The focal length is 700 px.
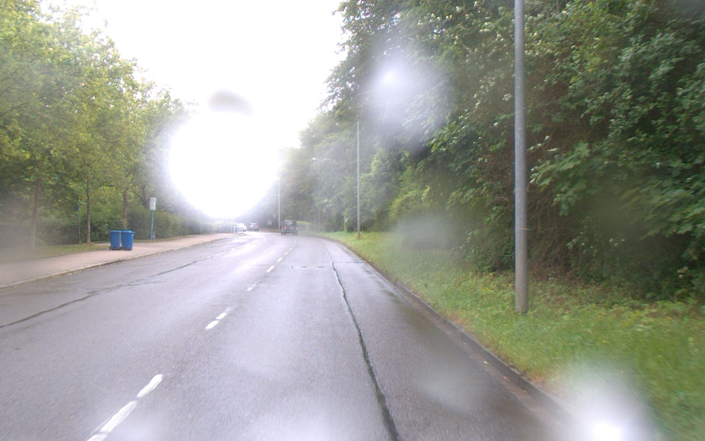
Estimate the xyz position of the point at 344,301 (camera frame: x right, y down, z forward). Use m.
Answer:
(-0.16, 1.50, 13.78)

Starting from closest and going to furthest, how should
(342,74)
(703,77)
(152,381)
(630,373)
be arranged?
(630,373) → (152,381) → (703,77) → (342,74)

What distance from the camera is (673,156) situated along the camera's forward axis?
30.3 ft

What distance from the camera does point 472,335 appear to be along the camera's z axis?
9277 mm

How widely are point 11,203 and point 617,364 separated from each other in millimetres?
38538

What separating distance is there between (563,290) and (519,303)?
253 centimetres

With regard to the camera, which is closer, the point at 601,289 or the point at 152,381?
the point at 152,381

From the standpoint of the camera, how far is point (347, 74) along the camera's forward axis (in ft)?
64.9

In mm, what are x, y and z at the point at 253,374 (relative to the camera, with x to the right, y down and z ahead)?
(-991, 1473, 7040)

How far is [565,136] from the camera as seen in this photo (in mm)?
11523

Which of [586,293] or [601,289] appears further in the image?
[601,289]

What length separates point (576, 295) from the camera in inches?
429

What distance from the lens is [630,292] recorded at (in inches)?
411

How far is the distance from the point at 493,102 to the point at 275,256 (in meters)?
18.6

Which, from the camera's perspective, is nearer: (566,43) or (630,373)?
(630,373)

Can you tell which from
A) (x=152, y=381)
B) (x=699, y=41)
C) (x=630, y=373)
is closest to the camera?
(x=630, y=373)

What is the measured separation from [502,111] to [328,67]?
9869mm

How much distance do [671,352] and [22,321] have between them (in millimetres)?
9327

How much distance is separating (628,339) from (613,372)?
1.20 meters

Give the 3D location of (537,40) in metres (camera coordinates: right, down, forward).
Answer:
(2.70, -2.51, 10.37)

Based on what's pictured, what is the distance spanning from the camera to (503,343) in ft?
26.0

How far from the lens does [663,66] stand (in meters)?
8.62

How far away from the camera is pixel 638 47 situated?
29.3 feet
